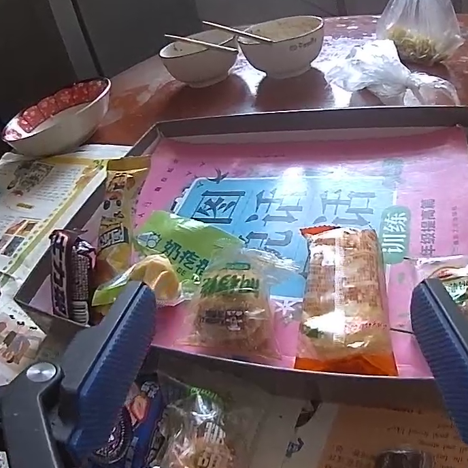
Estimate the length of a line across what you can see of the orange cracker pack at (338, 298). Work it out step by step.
Physical span ~ 4.1 cm
Opposite edges: (303, 296), (385, 301)
Span in the image = sqrt((385 - 303)**2 + (301 - 296)**2) = 82 px
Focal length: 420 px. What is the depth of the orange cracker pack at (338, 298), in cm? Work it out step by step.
Distance from the camera = focal length * physical span / span in the image = 420 * 4.1 / 82 = 21.0 cm
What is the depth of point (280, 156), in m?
0.354
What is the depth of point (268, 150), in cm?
36.2
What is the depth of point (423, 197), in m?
0.276
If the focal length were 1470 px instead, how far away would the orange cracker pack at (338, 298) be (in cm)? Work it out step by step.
Distance from the camera = focal length * physical span / span in the image = 1470 * 4.1 / 82 = 73.5 cm
